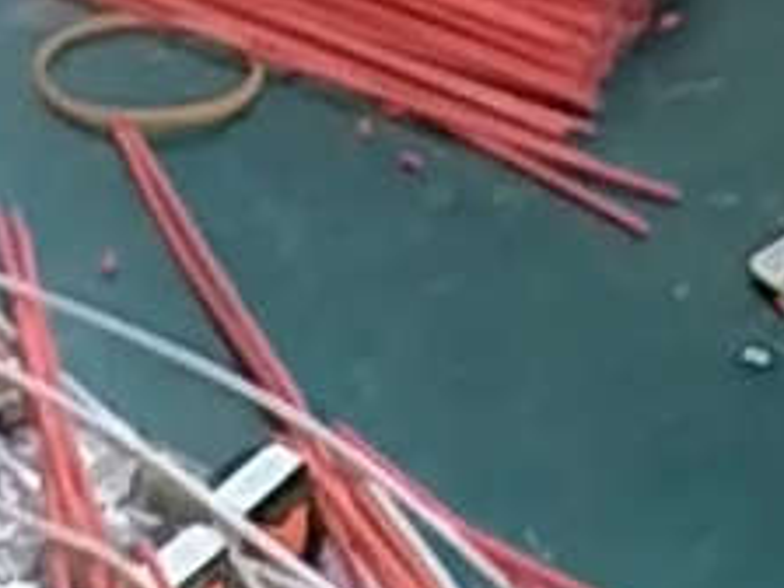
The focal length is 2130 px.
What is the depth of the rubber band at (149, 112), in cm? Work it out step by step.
Endpoints: (34, 48), (256, 102)
True span ≈ 3.3 cm
Span in pixels = √((256 - 34)² + (102 - 48)²) = 228 px
Distance from the camera = focal length · true span / span in pixels = 2130 · 3.3 / 228 = 30.8 cm
